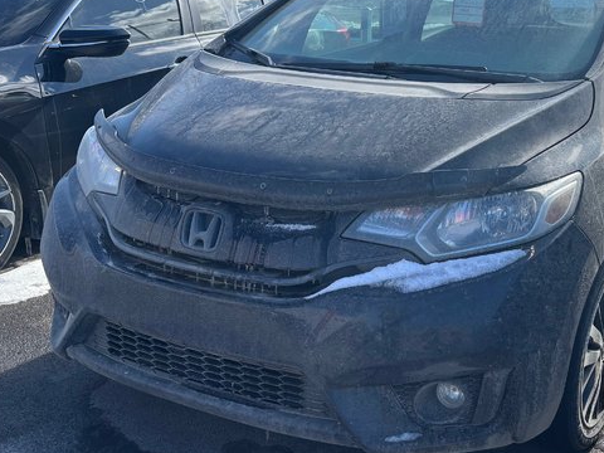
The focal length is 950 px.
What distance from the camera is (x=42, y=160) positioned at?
5260 mm

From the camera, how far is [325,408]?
277 centimetres

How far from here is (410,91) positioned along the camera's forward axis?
10.8 feet

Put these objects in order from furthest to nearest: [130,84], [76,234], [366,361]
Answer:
[130,84] → [76,234] → [366,361]

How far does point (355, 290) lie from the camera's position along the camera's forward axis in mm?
2659

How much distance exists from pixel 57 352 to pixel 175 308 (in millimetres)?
691

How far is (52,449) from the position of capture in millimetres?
3375

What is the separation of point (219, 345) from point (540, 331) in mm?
944

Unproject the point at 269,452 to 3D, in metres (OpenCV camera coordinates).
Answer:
(-0.11, 0.79, 3.33)

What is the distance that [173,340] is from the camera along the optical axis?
2940 millimetres

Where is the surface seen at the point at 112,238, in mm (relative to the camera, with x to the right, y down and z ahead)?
(-614, 40, 3174)

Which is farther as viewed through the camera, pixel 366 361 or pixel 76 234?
pixel 76 234

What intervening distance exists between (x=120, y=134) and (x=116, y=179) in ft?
0.66

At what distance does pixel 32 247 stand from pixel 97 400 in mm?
2010

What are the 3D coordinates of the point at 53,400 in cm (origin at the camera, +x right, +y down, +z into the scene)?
(-95, 67, 375)

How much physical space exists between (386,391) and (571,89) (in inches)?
49.4

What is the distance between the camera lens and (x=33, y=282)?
508 cm

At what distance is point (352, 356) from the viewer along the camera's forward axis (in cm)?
266

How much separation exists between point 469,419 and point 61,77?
11.3 ft

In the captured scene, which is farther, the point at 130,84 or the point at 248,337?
the point at 130,84

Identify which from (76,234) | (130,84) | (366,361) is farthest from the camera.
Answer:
(130,84)

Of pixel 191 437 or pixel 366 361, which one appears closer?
pixel 366 361

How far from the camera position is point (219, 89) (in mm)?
3508
